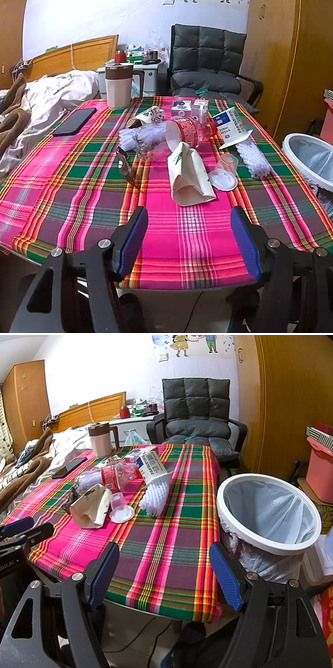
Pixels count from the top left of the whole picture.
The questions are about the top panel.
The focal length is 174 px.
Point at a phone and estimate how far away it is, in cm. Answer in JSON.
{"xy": [75, 125], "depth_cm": 36.2}
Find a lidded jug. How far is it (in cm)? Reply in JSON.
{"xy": [117, 85], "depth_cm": 41.8}
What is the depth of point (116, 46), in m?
1.072
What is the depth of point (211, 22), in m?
1.034
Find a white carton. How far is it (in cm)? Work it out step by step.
Position in the image: (230, 127)
Endpoints: (225, 110), (238, 143)
Span in pixels = √((238 − 225)² + (143 − 110)²) = 35 px
Real span ≈ 6.2 cm
Distance from the camera = focal length × real span / span in pixels = 174 × 6.2 / 35 = 30.8 cm
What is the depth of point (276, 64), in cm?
65.2
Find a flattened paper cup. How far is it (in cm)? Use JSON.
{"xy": [189, 175], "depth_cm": 22.5}
